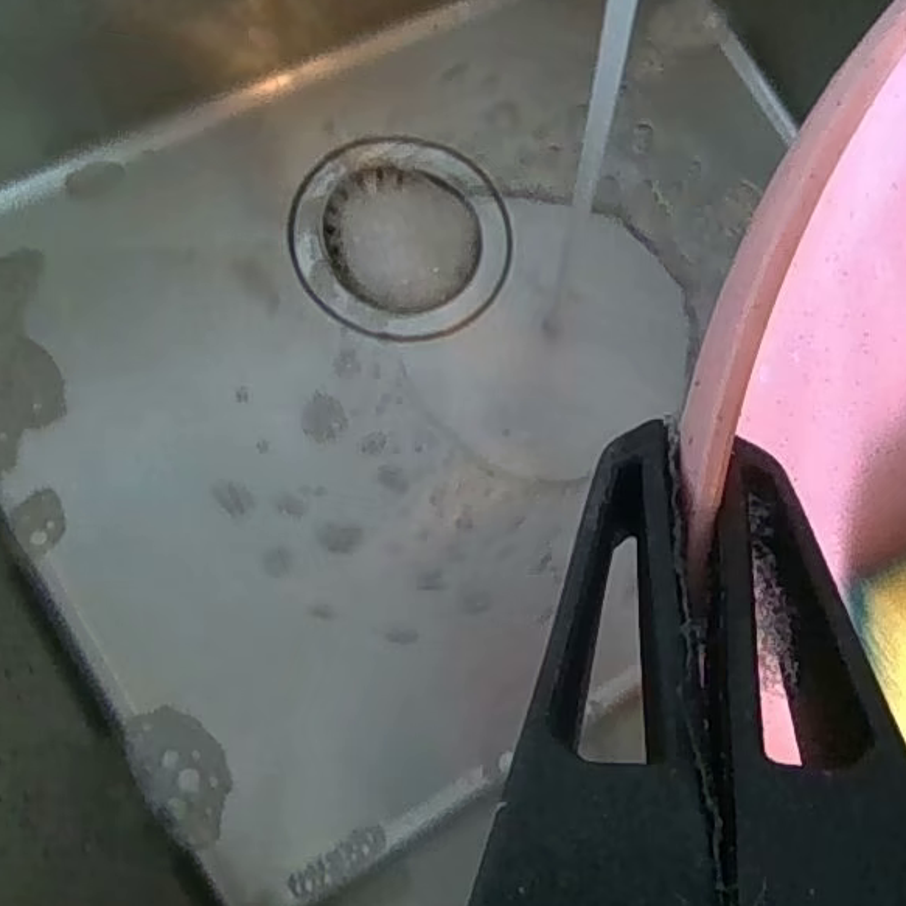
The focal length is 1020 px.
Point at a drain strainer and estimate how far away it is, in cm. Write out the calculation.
Position in the image: (400, 240)
Edges: (289, 239), (510, 239)
Apparent size = 510 − 289 = 221 px
Actual size ≈ 11.7 cm
Distance = focal length × actual size / apparent size = 1020 × 11.7 / 221 = 54.0 cm
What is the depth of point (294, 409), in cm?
51.0
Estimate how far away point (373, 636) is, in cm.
49.3
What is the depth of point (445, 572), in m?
0.51
